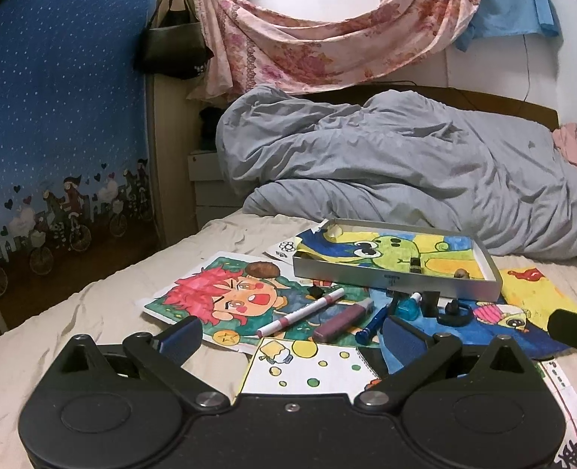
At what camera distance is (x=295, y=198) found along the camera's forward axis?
786mm

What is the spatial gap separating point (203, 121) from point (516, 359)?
4.859ft

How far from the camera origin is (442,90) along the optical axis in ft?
3.68

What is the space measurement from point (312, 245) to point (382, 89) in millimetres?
1051

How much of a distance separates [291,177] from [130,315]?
60.6cm

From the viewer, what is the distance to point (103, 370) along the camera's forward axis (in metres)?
0.06

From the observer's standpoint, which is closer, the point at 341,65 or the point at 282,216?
the point at 282,216

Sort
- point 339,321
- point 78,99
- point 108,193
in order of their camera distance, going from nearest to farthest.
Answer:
point 339,321, point 78,99, point 108,193

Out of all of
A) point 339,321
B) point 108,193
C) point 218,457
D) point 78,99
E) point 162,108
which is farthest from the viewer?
point 162,108

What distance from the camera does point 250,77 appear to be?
119.5 centimetres

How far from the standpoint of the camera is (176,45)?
2.843 ft

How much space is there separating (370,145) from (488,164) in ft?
1.09

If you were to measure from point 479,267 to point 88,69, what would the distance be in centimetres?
125.6

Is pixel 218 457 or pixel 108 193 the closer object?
pixel 218 457

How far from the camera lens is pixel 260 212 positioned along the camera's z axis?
2.801ft

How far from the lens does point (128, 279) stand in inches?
17.94

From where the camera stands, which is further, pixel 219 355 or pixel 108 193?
pixel 108 193

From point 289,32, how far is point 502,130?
1000 millimetres

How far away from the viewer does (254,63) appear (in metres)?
1.19

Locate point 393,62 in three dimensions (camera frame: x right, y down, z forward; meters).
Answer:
(0.476, -0.805, 1.059)

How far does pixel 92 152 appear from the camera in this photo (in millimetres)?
769

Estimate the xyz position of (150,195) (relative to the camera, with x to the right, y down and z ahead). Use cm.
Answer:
(-60.0, -17.8, 111.6)

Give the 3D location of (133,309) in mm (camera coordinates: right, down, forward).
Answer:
(-232, 109, 361)
